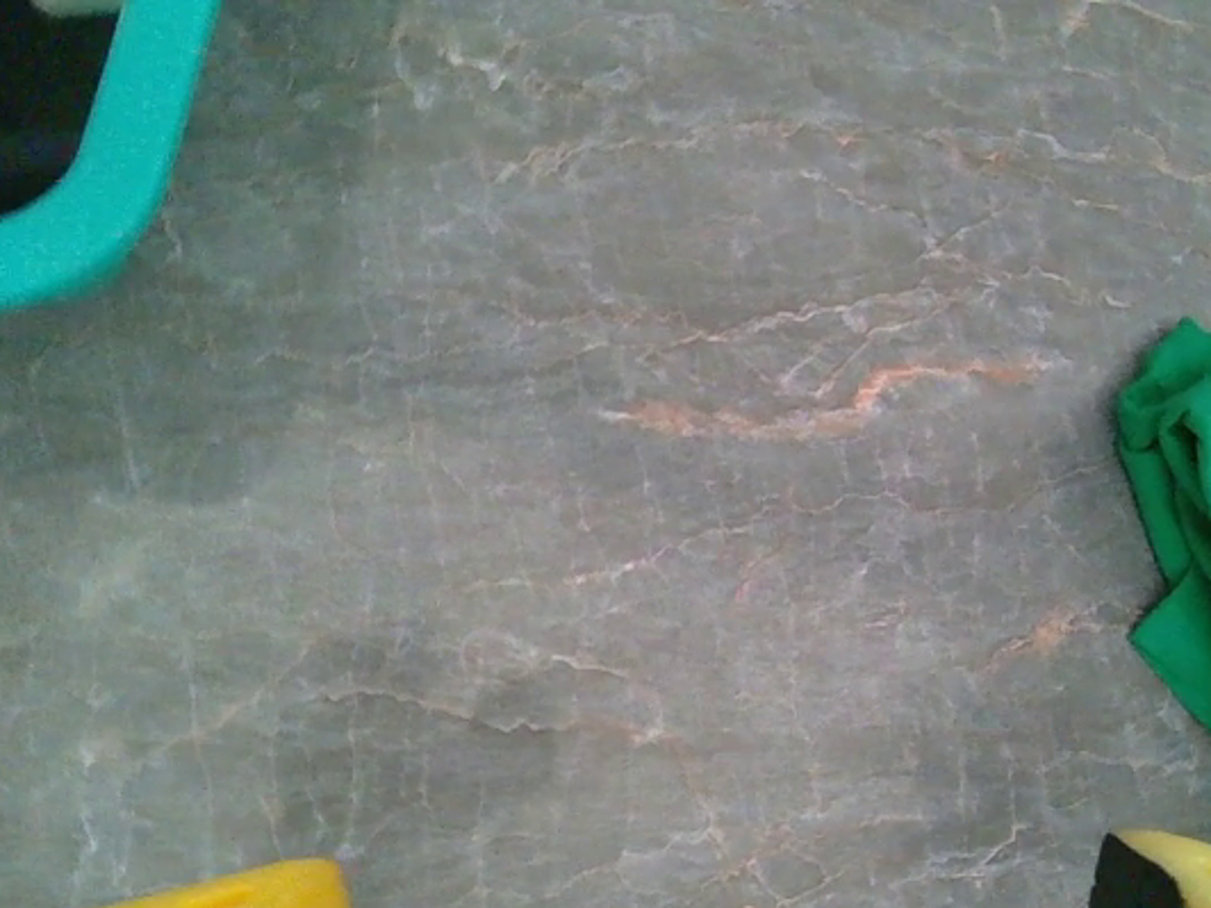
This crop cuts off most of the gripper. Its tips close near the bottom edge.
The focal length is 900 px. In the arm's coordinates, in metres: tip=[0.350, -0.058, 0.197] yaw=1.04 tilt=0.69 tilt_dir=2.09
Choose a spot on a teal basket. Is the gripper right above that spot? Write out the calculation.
Teal basket: pixel (51, 249)
Where the gripper would land: (486, 747)
Gap right in the image ≈ -0.088 m
Gap up in the image ≈ 0.093 m
Image right, in the arm's axes = (cos(yaw), sin(yaw)) = (cos(1.04), sin(1.04)) = (0.506, 0.862)
Image up, in the arm's axes = (-sin(yaw), cos(yaw)) = (-0.862, 0.506)
Move = gap right * image right + gap up * image up = -0.088 * (0.506, 0.862) + 0.093 * (-0.862, 0.506) = (-0.125, -0.029) m
New position = tip + move = (0.350, -0.058) + (-0.125, -0.029) = (0.225, -0.087) m
Length of the move = sqrt((-0.125)^2 + (-0.029)^2) = 0.128 m
Lined up (within 0.02 m)? 0.128 >= 0.02, so no
